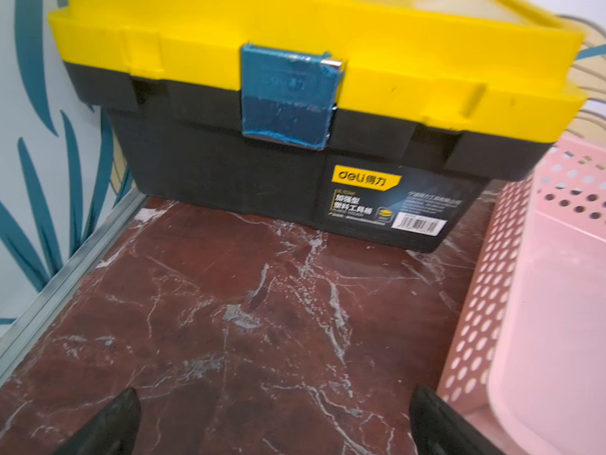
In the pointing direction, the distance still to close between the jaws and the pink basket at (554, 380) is 79 millimeters.
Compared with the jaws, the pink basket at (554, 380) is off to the right.
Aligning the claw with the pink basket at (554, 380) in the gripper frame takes 215 millimeters right and 95 millimeters down.
